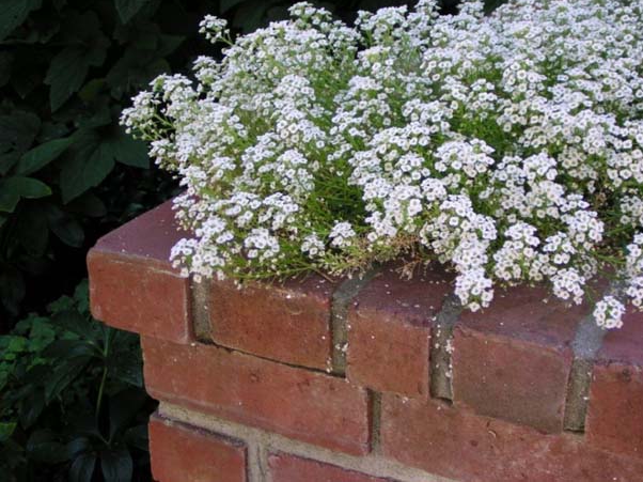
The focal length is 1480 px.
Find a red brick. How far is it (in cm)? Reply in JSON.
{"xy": [260, 393], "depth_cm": 111.3}
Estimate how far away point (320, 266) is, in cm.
106.6
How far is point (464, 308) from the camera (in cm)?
102.2
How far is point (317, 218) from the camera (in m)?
1.09
